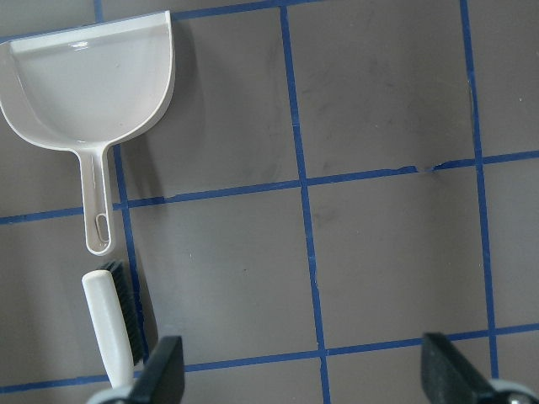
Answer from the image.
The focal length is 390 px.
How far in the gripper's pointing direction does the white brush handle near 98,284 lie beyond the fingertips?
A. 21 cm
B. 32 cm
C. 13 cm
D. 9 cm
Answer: B.
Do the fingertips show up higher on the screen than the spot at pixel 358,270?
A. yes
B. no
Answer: B.
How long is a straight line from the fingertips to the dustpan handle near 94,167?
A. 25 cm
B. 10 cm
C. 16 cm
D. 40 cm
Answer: D.
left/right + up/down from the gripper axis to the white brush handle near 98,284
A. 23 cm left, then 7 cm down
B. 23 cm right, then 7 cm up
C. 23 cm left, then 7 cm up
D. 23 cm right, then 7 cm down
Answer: A.
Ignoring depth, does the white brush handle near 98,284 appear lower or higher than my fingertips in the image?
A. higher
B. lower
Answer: A.
